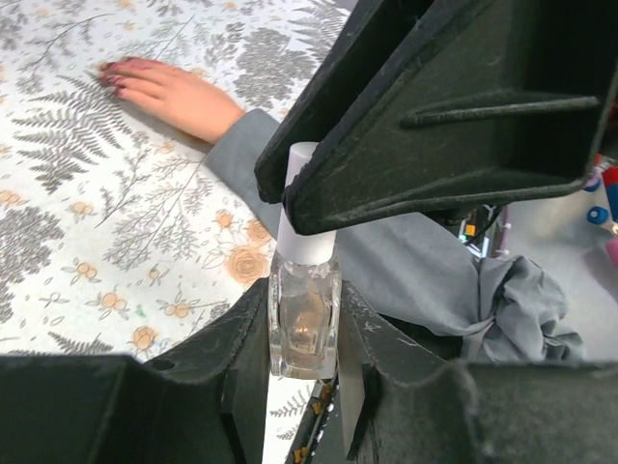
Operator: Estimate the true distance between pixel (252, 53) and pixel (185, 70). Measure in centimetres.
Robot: about 10.0 cm
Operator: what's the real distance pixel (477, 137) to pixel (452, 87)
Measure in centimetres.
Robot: about 1.8 cm
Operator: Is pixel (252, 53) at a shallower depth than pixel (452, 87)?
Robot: nope
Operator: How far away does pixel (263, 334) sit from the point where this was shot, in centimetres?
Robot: about 10.7 cm
